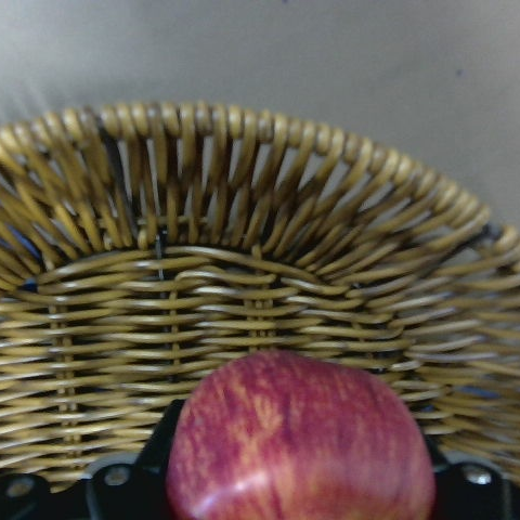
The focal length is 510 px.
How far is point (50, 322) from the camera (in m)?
0.168
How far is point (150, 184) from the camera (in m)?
0.146
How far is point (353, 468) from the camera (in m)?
0.099
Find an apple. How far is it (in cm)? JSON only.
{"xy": [286, 436], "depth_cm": 10.2}
